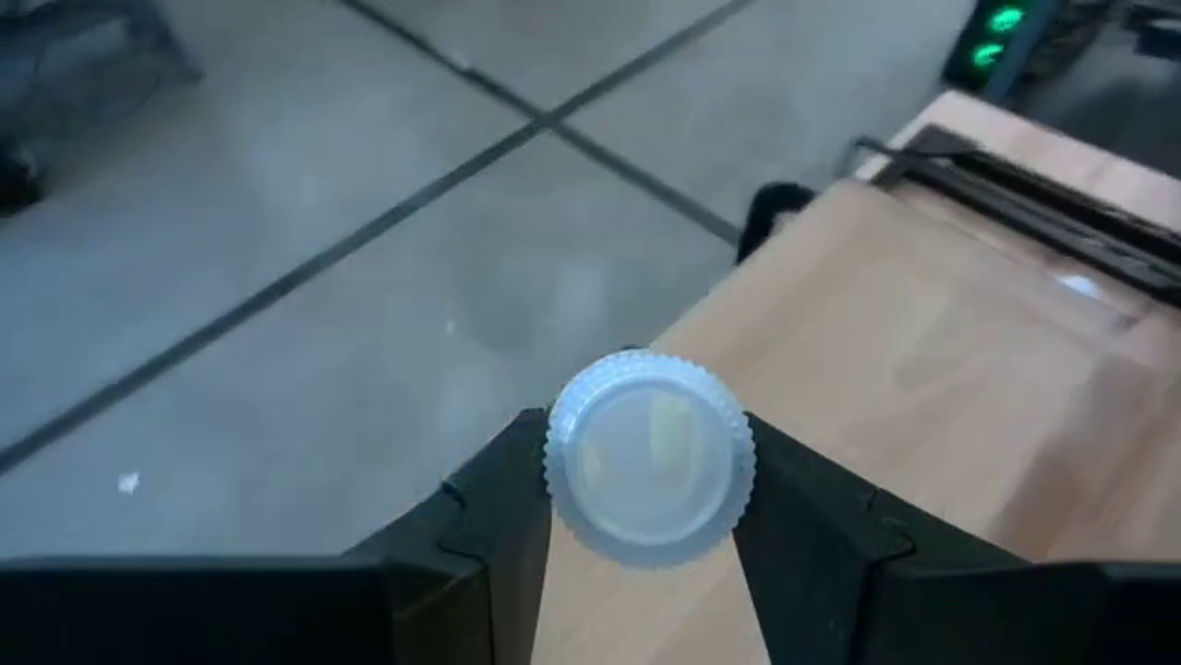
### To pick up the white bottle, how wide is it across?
about 31 millimeters

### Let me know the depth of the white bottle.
about 86 millimeters

